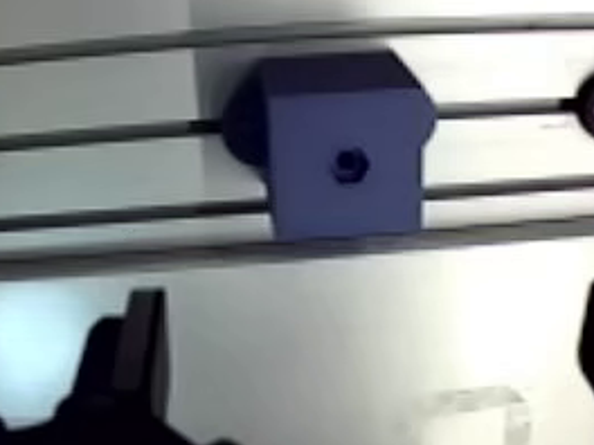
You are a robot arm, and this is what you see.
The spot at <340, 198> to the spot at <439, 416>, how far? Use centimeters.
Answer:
21.9 centimetres
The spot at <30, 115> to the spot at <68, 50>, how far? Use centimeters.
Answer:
4.2 centimetres
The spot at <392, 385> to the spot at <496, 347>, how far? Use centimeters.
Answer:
7.2 centimetres
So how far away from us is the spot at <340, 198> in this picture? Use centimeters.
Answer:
42.1 centimetres
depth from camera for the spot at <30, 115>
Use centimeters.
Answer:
45.6 centimetres
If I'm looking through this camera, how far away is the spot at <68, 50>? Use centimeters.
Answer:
45.0 centimetres
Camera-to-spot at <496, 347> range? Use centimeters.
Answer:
54.7 centimetres
